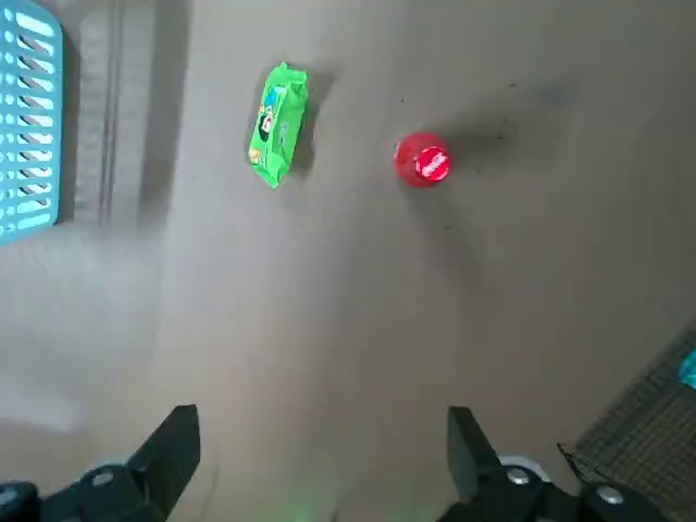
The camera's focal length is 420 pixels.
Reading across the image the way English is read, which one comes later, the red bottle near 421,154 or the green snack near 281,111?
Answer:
The red bottle.
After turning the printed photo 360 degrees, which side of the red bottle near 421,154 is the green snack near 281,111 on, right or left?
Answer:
Left.
